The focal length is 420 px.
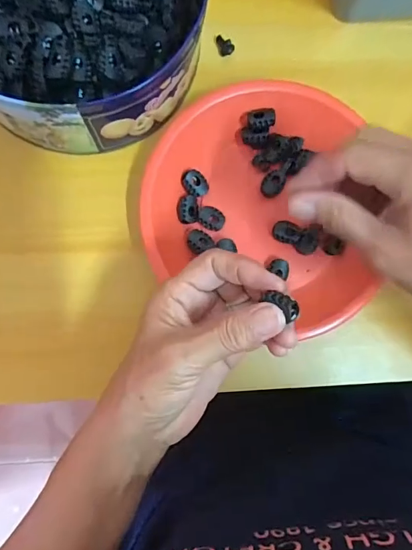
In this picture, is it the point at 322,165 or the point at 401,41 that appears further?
the point at 401,41

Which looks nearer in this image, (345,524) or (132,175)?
(345,524)

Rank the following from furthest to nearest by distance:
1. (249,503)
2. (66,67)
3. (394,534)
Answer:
(249,503), (66,67), (394,534)

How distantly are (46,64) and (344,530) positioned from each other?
0.34 m

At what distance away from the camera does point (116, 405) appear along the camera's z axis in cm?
24.2

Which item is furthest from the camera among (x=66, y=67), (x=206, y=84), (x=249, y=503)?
(x=206, y=84)

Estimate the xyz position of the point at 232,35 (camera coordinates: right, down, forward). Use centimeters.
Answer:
(2.2, -20.2, 35.5)

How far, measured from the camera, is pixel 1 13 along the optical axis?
28.4cm

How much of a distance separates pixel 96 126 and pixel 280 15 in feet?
0.64

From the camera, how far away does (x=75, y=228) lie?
0.34m

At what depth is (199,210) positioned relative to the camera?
33.3 centimetres

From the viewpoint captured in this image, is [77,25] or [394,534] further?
[77,25]

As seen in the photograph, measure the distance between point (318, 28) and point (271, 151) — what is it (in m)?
0.13

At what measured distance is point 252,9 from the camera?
14.05 inches

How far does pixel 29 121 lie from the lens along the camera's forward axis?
0.934 ft

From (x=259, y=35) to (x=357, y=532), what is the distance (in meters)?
0.37

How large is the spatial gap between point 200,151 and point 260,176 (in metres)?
0.05

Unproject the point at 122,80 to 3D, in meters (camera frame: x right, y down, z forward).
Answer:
(-0.058, -0.135, 0.290)

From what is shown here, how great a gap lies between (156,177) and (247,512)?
26.3 cm

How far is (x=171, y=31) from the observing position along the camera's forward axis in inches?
11.79

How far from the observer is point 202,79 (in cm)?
35.2

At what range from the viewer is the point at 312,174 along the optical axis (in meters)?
0.25

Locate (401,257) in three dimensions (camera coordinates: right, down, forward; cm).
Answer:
(10.5, -0.9, 22.3)
